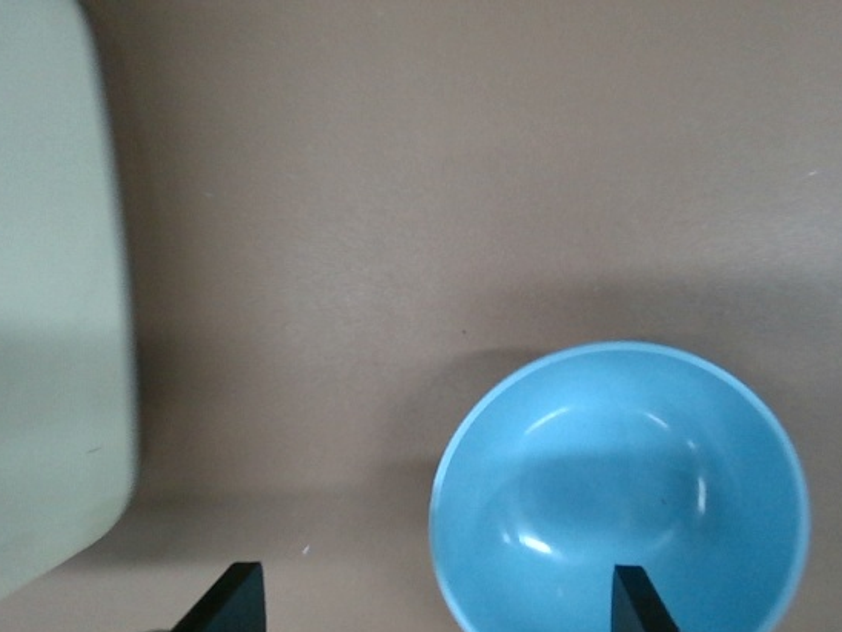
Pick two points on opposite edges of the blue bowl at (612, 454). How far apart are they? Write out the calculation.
Physical size ≈ 13.7 cm
Opposite edges: (440, 582), (792, 449)
Size in pixels = √((792 − 440)² + (582 − 449)²) = 376 px
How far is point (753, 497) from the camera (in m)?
0.230
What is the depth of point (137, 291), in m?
0.257
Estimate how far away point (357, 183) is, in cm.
25.1
